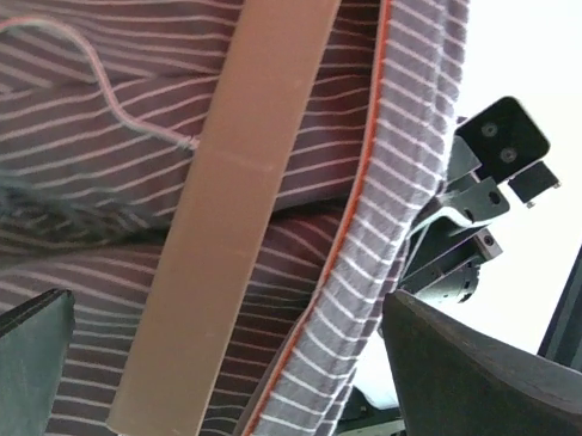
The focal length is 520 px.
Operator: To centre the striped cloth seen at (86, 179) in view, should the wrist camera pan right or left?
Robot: Left.
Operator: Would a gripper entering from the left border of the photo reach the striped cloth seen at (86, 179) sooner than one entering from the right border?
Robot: Yes.
